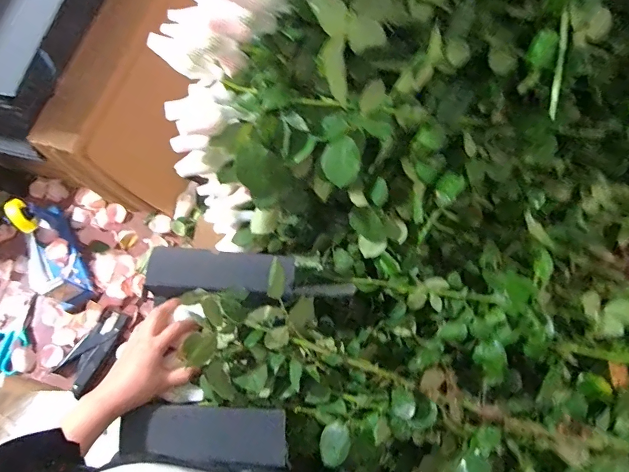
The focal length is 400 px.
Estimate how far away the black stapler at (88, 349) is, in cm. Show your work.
Edges: (131, 320), (70, 389)
True size ≈ 16.1 cm
Size in the image = sqrt((131 - 70)^2 + (389 - 320)^2) = 92 px
Depth = focal length * true size / size in the image = 400 * 16.1 / 92 = 70.0 cm
